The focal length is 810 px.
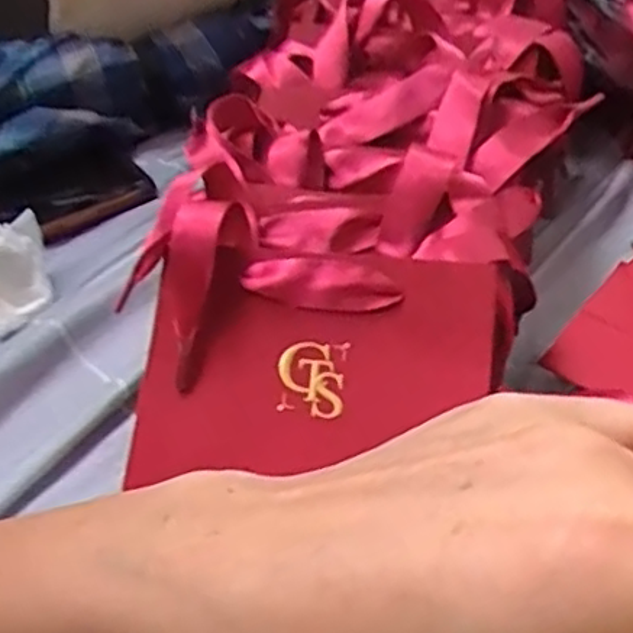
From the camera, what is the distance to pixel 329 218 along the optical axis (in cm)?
35.8

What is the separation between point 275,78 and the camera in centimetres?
44.4

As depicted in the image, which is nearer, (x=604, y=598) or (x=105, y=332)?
(x=604, y=598)

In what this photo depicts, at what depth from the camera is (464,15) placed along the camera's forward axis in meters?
0.476

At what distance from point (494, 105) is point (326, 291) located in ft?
0.461

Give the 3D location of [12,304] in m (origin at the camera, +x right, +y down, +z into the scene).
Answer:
(-0.160, -0.006, 0.421)

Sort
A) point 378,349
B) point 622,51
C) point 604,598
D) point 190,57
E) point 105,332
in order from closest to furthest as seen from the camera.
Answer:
1. point 604,598
2. point 378,349
3. point 105,332
4. point 622,51
5. point 190,57

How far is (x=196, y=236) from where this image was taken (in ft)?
1.092

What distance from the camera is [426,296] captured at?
32.8 cm

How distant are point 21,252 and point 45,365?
0.067 metres

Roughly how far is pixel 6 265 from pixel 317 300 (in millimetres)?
176

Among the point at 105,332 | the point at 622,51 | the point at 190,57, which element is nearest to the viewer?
the point at 105,332

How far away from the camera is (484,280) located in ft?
1.068

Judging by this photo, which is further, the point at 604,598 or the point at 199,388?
the point at 199,388

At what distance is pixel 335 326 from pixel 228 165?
0.095m

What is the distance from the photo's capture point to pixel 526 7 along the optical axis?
1.556 ft

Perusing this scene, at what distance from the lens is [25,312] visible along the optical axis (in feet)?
1.357

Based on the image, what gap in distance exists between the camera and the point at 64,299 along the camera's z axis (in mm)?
433

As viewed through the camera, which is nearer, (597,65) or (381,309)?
(381,309)

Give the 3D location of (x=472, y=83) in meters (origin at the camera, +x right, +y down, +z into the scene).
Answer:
(0.075, -0.112, 0.394)

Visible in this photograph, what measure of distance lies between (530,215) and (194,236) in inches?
6.10

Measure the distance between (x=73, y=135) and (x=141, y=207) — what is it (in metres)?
0.089

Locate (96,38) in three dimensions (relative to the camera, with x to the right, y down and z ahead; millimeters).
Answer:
(-145, -183, 532)
